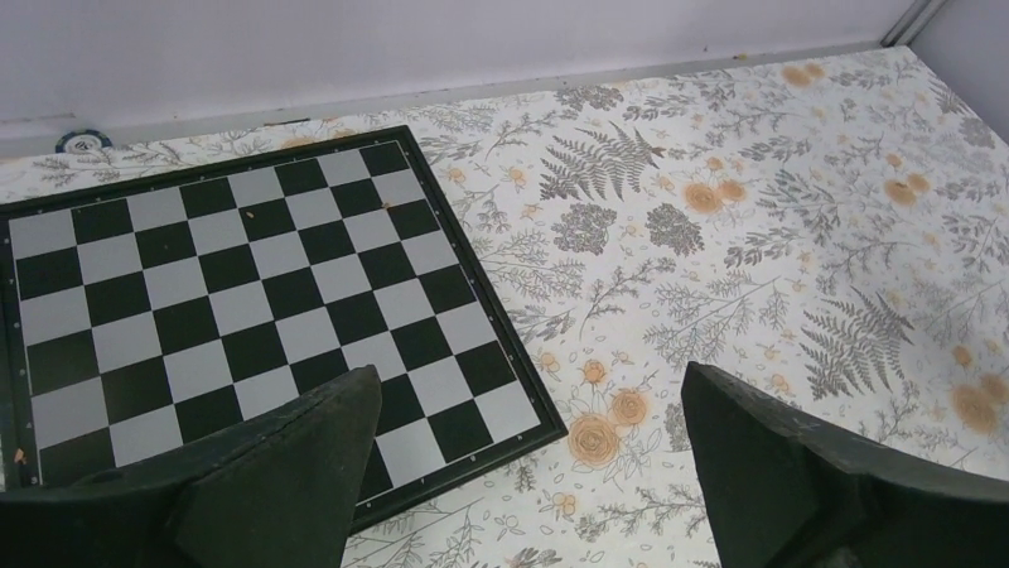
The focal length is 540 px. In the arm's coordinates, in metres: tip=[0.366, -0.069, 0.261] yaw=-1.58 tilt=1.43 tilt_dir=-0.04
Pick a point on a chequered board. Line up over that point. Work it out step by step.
Chequered board: pixel (213, 289)
Going straight down, the gripper lands at: (463, 533)
Error right in the picture ~ -0.191 m
Error up in the picture ~ 0.151 m
Picture right, in the arm's axes = (cos(yaw), sin(yaw)) = (cos(-1.58), sin(-1.58)) = (-0.009, -1.000)
Picture up, in the arm's axes = (-sin(yaw), cos(yaw)) = (1.000, -0.009)
Move = error right * picture right + error up * picture up = -0.191 * (-0.009, -1.000) + 0.151 * (1.000, -0.009) = (0.153, 0.190) m
Target = tip + move = (0.366, -0.069) + (0.153, 0.190) = (0.519, 0.121) m
Length of the move = sqrt(0.153**2 + 0.190**2) = 0.244 m
Lined up to begin with (within 0.02 m)? 0.244 >= 0.02, so no
